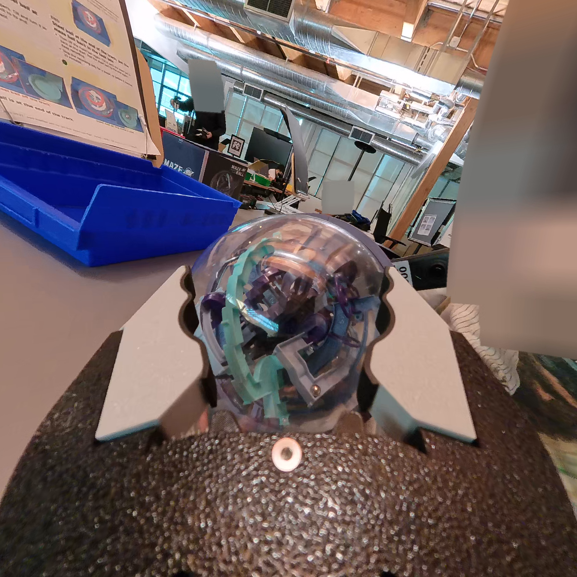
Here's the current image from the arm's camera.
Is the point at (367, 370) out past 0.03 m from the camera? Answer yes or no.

Yes.

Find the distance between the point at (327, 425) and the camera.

Close to 13.1 cm.

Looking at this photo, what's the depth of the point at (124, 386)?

The camera is 6.7 cm from the point at (124, 386).

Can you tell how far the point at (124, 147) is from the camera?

Estimated at 45.8 cm.

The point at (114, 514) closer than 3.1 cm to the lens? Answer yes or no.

No.

